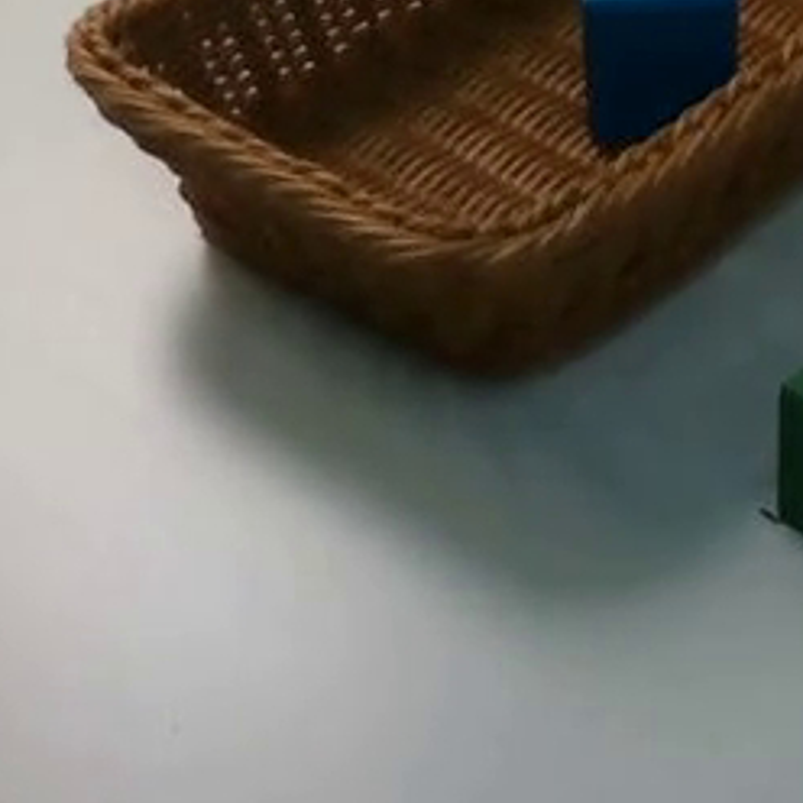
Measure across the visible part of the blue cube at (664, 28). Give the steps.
Actual size ≈ 4.8 cm
Opposite edges: (584, 33), (736, 25)
Apparent size = √((736 - 584)² + (33 - 25)²) = 152 px
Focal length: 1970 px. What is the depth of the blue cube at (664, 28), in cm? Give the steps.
Depth = focal length × actual size / apparent size = 1970 × 4.8 / 152 = 62.2 cm
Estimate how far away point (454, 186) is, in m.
0.646
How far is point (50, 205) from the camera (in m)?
0.661
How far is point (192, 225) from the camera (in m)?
0.652
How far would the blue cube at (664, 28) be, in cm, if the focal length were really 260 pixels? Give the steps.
Depth = focal length × actual size / apparent size = 260 × 4.8 / 152 = 8.2 cm
